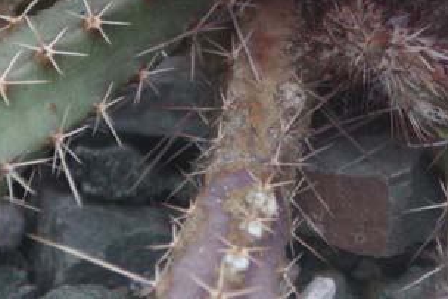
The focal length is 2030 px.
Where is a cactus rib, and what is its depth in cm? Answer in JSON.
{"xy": [22, 95], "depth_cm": 30.1}
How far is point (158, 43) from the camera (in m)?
0.32
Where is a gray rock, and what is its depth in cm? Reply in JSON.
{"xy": [96, 240], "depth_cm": 32.7}
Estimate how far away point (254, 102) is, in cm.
31.8
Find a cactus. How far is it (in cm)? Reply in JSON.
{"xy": [246, 171], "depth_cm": 30.7}
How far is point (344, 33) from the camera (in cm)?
31.8
